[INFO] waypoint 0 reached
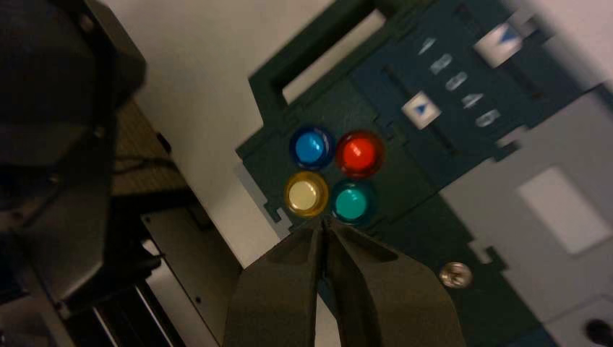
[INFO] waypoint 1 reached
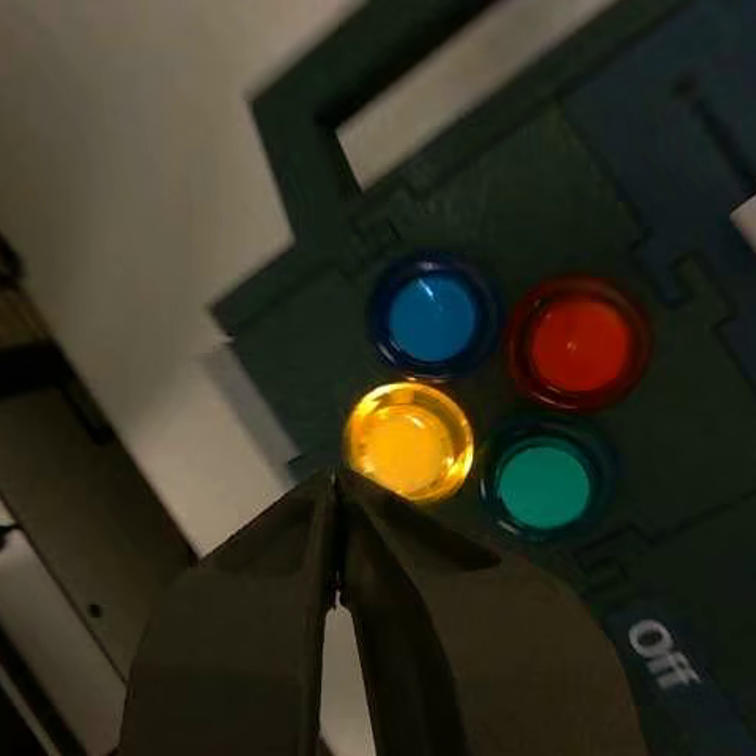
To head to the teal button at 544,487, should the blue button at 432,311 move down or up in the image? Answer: Down
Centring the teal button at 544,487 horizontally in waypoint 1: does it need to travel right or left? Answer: Left
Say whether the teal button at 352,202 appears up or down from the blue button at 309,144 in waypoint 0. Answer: Down
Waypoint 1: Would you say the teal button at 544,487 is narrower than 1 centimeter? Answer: No
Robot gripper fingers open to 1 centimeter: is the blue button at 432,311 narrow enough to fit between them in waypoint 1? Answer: No
